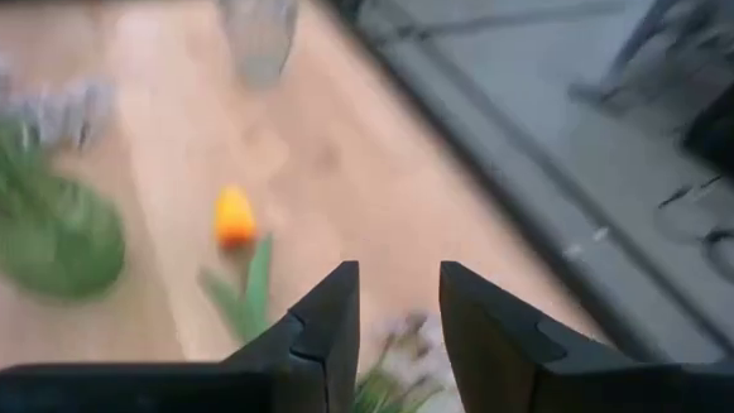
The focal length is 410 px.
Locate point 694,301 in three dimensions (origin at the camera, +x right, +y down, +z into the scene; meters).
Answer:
(1.178, 0.341, 1.466)

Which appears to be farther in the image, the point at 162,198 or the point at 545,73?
the point at 545,73

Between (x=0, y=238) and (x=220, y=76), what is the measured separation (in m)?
0.30

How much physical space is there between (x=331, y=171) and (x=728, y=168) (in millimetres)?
2293

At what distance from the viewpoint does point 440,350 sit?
0.29 metres

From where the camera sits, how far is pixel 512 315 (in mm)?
74

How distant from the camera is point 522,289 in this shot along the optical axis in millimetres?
353

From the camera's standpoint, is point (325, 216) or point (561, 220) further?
point (561, 220)

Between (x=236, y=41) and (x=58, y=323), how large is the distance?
0.31m

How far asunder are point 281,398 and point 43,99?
0.45 meters

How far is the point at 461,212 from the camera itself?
1.298 ft

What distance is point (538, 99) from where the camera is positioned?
6.856 feet

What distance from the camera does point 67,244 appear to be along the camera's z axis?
24.0cm

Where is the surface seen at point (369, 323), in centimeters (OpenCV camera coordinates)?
(0.2, 9.0, 31.1)

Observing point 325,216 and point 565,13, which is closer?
point 325,216

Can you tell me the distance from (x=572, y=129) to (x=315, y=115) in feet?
6.17

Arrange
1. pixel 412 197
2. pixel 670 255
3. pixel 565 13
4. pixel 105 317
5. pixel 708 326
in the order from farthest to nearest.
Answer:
pixel 565 13, pixel 670 255, pixel 708 326, pixel 412 197, pixel 105 317

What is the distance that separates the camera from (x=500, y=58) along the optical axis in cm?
227.5

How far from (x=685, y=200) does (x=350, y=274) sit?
2.21 m

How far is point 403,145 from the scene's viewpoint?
1.446ft

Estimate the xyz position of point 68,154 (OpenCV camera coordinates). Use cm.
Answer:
(-26.9, -4.7, 36.1)

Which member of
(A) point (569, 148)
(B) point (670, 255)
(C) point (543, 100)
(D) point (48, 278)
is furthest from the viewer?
(C) point (543, 100)

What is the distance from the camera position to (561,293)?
357mm
